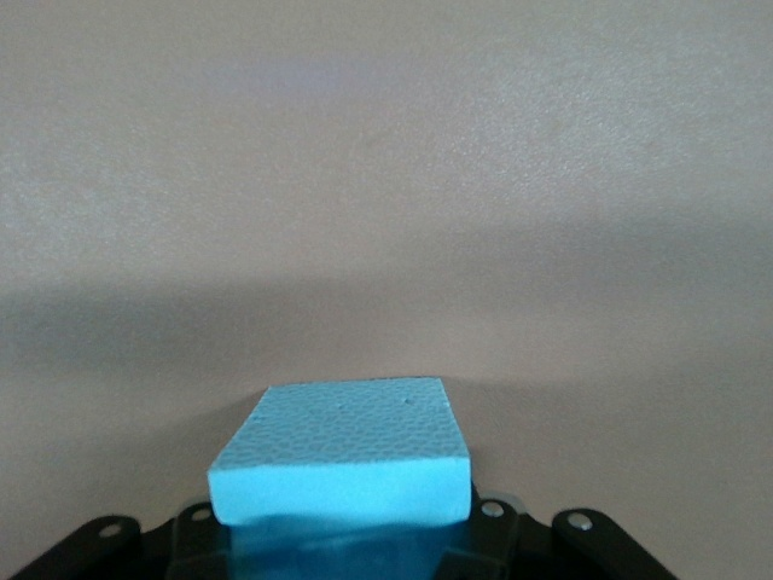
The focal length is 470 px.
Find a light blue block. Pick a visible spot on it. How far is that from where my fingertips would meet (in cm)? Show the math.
Where the fingertips would meet: at (358, 462), depth ≈ 16.4 cm
Light blue block: at (353, 453), depth ≈ 10.5 cm
Forward = object depth − fingertip depth = 10.5 − 16.4 = -5.9 cm
Right of the fingertips ≈ 0.3 cm
Down from the fingertips ≈ -2.3 cm
Total distance = √(forward² + right² + down²) = √((-5.9)² + 0.3² + (-2.3)²) = 6.3 cm
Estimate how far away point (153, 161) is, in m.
0.15
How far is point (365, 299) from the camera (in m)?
0.16
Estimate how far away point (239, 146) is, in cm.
14.9
